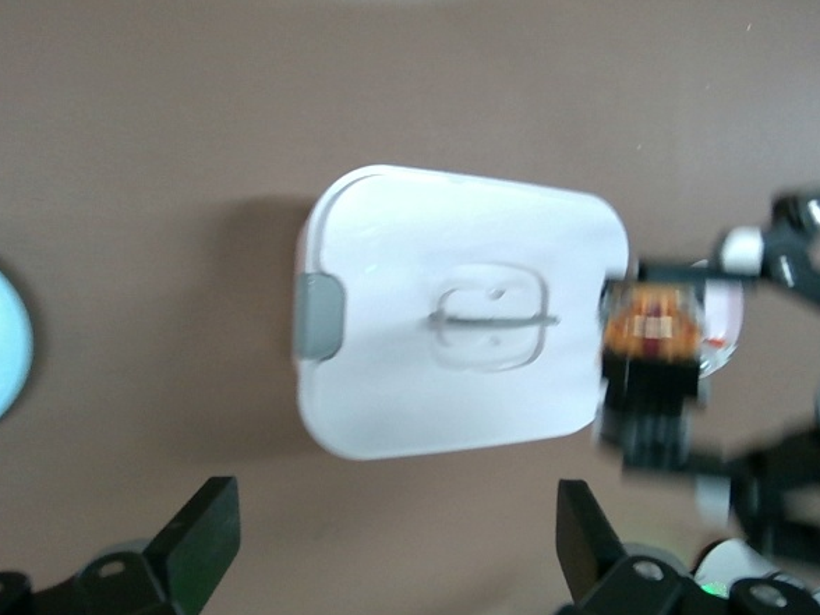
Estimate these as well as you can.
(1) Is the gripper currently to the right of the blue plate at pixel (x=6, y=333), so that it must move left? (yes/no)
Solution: Yes.
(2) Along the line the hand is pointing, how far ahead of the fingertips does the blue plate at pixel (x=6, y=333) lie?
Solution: 27.3 centimetres forward.
